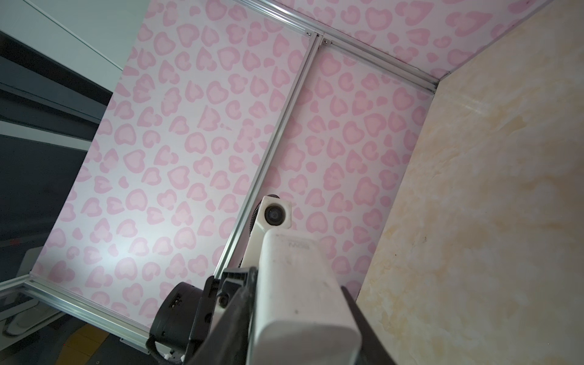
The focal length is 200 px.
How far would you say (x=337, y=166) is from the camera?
67.0cm

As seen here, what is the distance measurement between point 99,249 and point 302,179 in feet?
2.26

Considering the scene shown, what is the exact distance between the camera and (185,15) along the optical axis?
2.200 ft

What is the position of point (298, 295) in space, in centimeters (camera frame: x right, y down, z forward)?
(0.3, 3.3, 6.5)

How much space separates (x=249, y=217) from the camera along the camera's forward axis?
648 mm

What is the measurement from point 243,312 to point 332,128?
2.135 feet

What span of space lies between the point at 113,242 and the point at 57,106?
197.0cm

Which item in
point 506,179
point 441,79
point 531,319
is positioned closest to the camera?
point 531,319

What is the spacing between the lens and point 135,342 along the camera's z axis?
0.62 meters

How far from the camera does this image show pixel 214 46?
672mm

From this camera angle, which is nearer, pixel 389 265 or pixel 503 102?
pixel 503 102

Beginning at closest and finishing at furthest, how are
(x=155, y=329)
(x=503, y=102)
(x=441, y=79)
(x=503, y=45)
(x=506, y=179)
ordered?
(x=155, y=329)
(x=506, y=179)
(x=503, y=102)
(x=503, y=45)
(x=441, y=79)

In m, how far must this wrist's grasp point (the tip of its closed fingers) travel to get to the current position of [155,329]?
0.17

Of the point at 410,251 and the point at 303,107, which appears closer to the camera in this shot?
the point at 410,251

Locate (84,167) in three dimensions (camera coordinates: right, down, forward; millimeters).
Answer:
(-669, -49, 663)

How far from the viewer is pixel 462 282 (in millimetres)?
306

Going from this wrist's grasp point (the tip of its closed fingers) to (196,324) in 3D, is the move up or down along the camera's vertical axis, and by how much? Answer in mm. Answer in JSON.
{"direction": "down", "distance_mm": 38}

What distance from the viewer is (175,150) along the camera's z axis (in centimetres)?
66.8

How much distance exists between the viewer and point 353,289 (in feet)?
2.17

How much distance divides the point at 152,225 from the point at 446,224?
787 millimetres

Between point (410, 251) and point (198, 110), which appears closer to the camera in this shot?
point (410, 251)

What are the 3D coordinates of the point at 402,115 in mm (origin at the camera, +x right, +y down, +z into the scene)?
(368, -207, 668)

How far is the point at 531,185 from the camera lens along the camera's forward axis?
0.27 metres

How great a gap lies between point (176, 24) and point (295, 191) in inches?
25.33

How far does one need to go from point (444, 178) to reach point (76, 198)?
104.5cm

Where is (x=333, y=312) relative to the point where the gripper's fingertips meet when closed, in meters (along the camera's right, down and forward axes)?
(0.013, -0.014, -0.033)

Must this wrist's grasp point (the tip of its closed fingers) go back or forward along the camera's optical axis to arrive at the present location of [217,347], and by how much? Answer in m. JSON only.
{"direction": "back", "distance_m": 0.033}
